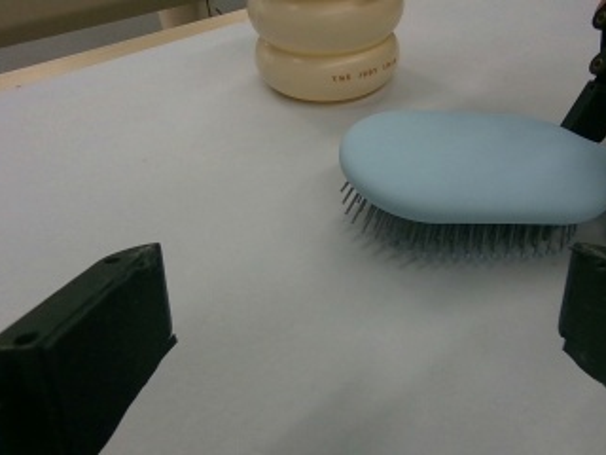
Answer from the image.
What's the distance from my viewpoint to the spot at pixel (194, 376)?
15.2 cm
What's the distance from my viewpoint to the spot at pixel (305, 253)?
19.1 cm
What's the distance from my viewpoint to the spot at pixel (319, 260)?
18.7 cm
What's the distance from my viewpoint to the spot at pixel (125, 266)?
8.1 cm
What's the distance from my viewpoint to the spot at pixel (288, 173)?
23.3 cm
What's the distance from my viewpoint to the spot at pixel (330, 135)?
25.7 cm
